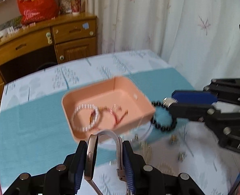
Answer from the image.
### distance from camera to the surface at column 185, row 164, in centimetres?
I'd say 23.3 cm.

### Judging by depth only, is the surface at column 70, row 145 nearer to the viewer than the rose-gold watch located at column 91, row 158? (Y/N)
N

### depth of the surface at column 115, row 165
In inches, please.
Maybe 8.6 in.

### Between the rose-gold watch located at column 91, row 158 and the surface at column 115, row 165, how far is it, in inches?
Around 5.9 in.

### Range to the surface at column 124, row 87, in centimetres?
It's about 34.1 cm away.

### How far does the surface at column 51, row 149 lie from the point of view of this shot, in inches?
It's 8.6 in away.

